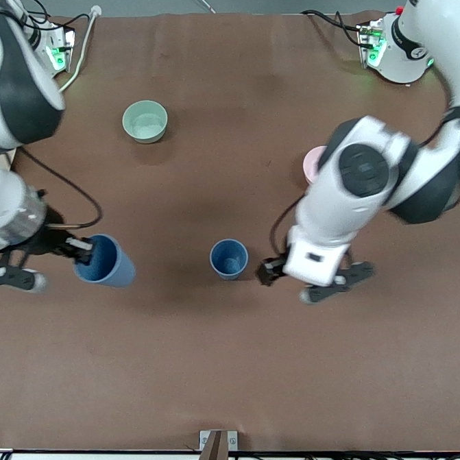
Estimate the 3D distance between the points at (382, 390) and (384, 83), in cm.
82.2
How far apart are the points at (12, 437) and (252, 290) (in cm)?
61.6
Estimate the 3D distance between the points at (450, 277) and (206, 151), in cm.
68.2
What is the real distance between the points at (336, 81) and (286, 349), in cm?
76.2
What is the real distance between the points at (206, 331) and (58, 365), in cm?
34.3
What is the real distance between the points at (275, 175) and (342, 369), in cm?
50.2
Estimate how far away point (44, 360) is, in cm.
103.2
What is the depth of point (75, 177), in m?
1.20
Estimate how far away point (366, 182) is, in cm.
50.9
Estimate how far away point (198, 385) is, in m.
1.01
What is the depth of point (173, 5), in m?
2.45
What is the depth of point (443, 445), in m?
0.95
